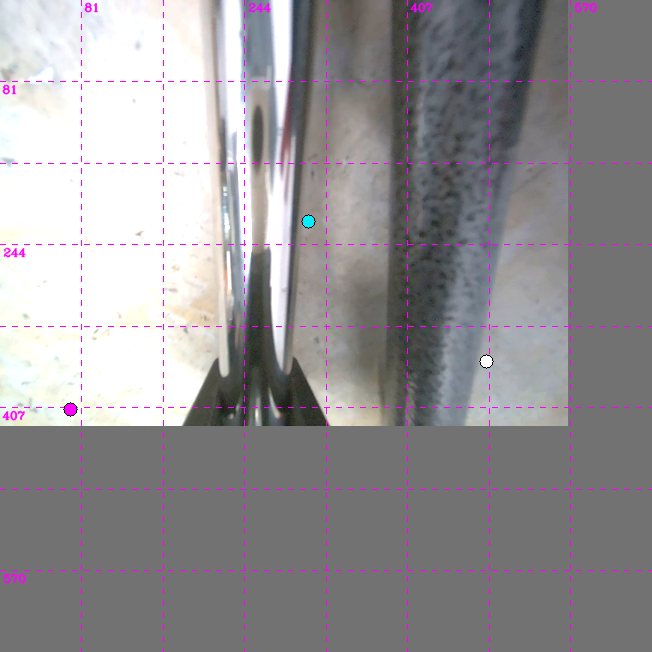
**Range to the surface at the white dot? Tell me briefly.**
I'd estimate 0.100 m.

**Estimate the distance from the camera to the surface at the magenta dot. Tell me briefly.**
I'd estimate 0.088 m.

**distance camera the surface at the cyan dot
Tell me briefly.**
Maybe 0.076 m.

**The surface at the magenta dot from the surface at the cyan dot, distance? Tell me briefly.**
Estimated: 0.124 m.

